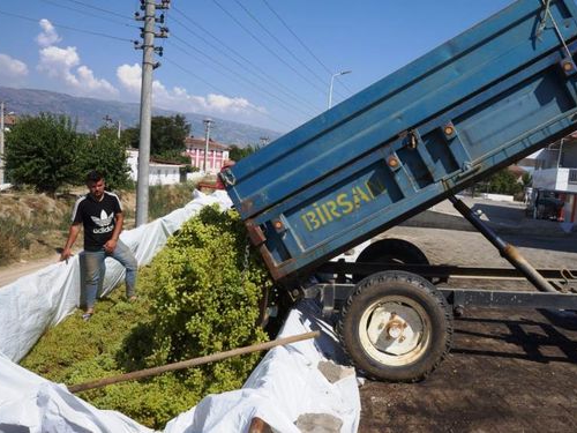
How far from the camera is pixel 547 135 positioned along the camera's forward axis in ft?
13.8

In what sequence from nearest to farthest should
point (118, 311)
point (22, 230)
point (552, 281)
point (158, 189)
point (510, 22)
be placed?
point (510, 22) → point (552, 281) → point (118, 311) → point (22, 230) → point (158, 189)

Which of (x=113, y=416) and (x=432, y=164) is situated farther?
(x=432, y=164)

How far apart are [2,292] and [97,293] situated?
90.0 inches

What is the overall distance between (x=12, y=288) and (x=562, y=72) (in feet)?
17.7

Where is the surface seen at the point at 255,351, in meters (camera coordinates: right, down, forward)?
(-0.27, 1.12, 4.31)

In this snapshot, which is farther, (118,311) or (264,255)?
(118,311)

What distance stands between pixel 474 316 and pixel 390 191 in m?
3.15

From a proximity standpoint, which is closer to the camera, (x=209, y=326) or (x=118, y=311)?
(x=209, y=326)

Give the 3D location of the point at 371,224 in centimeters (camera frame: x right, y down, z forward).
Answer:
(71, 7, 445)

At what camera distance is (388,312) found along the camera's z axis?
4542 mm

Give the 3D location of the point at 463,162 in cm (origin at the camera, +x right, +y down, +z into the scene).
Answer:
(148, -46, 432)

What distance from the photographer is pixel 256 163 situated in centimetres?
453

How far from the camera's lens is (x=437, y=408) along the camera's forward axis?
4061 mm

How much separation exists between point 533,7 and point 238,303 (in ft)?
11.3

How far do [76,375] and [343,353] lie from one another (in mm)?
2406

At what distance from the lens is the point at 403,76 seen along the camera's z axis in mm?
4276

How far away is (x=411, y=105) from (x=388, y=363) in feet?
7.35

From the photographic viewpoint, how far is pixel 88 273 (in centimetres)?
653

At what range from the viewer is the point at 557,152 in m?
43.3

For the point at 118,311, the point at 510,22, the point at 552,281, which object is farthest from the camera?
the point at 118,311

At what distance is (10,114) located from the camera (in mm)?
62707

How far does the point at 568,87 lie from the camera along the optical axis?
4.14m
